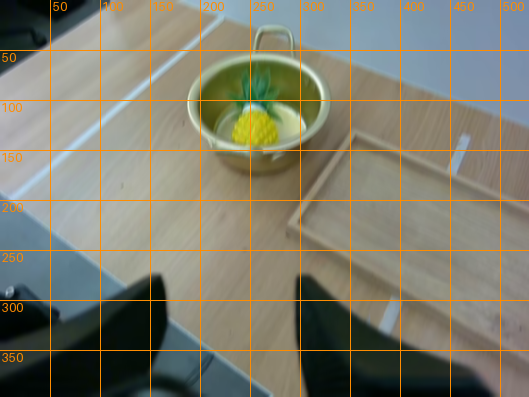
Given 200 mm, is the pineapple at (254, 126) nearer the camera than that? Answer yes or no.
no
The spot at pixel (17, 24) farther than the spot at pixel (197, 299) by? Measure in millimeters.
It's 1474 mm farther away.
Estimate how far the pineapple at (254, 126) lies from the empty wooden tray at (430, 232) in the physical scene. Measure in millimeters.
Roughly 225 mm.
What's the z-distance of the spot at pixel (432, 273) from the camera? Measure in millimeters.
The camera is 322 mm from the spot at pixel (432, 273).
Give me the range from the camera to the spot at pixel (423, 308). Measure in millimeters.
Its depth is about 303 mm.
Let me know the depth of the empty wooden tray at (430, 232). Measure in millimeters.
Approximately 345 mm.
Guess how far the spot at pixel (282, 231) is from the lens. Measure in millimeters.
It's about 361 mm away.
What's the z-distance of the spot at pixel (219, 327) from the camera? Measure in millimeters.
Looks like 311 mm.
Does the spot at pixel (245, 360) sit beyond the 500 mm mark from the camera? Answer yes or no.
no
